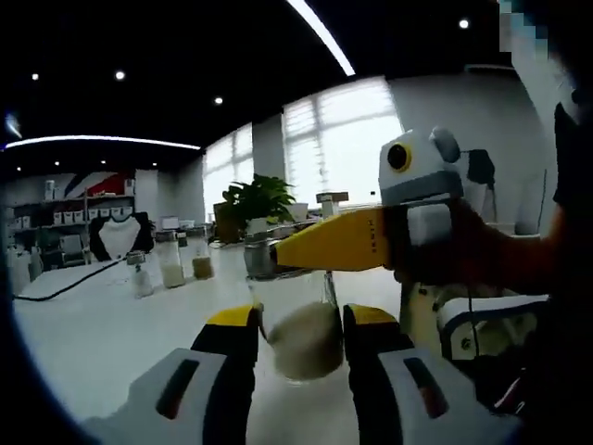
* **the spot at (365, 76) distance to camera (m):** 2.08
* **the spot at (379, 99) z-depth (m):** 2.05
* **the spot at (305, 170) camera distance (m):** 2.69
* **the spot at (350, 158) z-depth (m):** 2.35
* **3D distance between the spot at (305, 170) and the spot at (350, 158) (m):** 0.68
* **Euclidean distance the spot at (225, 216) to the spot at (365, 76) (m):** 2.62
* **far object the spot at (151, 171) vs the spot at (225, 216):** spot at (151, 171)
